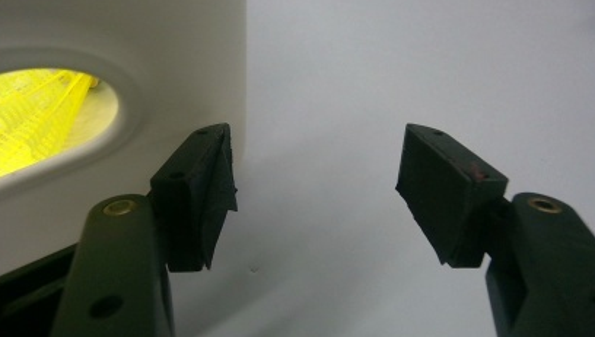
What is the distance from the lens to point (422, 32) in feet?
0.775

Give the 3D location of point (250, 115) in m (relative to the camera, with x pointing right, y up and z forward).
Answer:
(-0.028, 0.031, 0.186)

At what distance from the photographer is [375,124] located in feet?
0.636

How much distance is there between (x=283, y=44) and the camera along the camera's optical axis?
0.214 metres

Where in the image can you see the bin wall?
[174, 59]

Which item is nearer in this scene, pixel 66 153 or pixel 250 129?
pixel 66 153

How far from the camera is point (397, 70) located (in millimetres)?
216

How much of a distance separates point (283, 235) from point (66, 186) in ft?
0.318

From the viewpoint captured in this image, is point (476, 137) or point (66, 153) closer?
point (66, 153)

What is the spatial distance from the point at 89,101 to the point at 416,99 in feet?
0.635

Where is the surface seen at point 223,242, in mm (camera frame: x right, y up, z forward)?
(-35, -36, 152)

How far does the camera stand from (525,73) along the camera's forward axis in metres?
0.230

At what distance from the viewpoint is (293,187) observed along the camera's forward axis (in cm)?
16.9

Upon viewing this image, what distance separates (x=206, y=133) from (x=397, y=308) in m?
0.118

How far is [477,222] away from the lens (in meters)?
0.079

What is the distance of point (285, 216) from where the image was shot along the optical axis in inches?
6.35

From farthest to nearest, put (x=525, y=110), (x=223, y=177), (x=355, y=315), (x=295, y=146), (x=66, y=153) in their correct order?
(x=525, y=110)
(x=295, y=146)
(x=355, y=315)
(x=223, y=177)
(x=66, y=153)

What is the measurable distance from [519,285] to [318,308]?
0.314ft
